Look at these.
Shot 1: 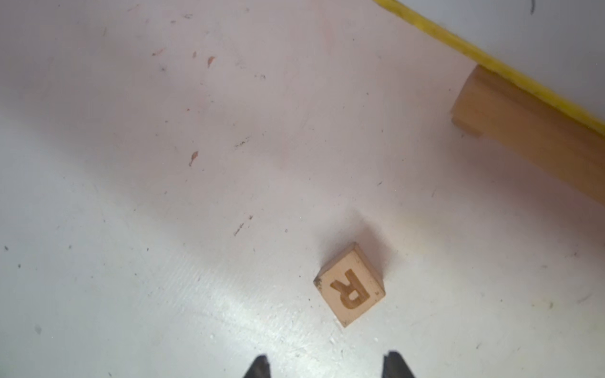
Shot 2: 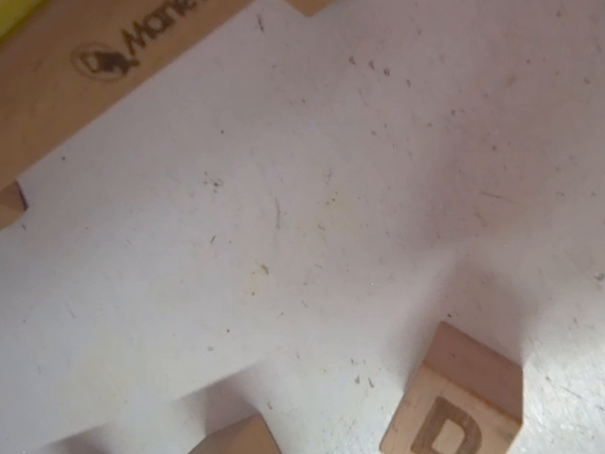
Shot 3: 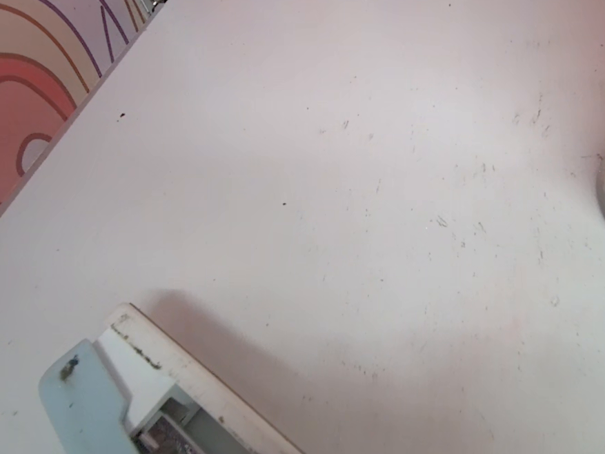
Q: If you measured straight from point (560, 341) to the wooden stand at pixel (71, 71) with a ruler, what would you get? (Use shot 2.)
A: Roughly 5.7 inches.
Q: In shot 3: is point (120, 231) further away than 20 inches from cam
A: No.
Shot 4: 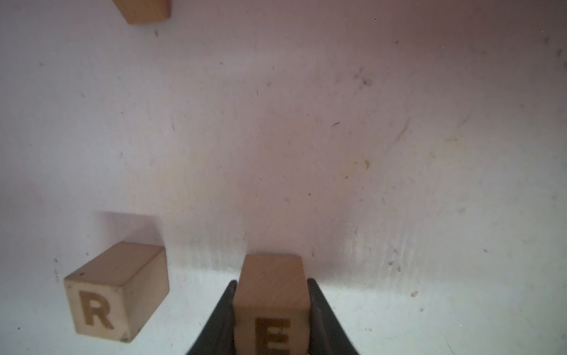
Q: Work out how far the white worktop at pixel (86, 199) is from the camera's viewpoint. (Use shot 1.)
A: Roughly 9.7 inches.
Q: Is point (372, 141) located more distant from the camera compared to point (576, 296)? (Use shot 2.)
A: Yes.
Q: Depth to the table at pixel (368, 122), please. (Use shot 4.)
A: Roughly 3.4 inches.
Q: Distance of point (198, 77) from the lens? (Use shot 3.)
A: Roughly 12.4 inches.
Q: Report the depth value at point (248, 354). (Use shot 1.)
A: Roughly 8.6 inches.
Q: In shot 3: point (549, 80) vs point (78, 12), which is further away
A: Point (78, 12).
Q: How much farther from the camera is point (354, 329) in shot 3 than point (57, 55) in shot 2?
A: 2.7 inches.
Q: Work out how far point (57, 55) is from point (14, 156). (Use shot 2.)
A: Roughly 1.4 inches.
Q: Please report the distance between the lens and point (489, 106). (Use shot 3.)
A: Roughly 9.4 inches.
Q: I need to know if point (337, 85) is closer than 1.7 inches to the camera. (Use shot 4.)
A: No.
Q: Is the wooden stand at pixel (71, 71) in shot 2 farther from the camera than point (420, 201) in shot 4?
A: Yes.
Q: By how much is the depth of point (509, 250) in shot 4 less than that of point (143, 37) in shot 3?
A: 10.5 inches.
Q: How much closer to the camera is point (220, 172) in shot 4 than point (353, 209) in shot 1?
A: 4.2 inches.
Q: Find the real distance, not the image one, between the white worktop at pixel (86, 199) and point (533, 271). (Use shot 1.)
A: Roughly 12.0 inches.
